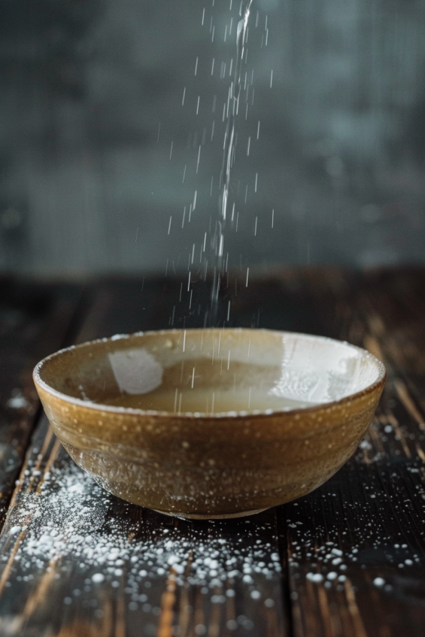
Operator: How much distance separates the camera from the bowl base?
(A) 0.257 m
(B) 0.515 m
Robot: B
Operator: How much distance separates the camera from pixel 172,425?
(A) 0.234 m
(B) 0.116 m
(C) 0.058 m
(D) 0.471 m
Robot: D
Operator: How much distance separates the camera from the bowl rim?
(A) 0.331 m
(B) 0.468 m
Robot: B
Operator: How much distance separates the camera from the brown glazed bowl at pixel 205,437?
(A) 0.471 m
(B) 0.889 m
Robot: A
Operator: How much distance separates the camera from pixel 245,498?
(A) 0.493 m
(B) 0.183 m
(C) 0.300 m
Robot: A
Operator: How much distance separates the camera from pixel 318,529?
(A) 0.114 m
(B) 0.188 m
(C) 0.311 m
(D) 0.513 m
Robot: D
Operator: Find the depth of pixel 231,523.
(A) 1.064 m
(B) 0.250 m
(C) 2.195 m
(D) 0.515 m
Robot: D
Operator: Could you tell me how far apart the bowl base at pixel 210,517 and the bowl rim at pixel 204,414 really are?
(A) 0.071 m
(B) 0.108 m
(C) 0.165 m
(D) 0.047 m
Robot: A
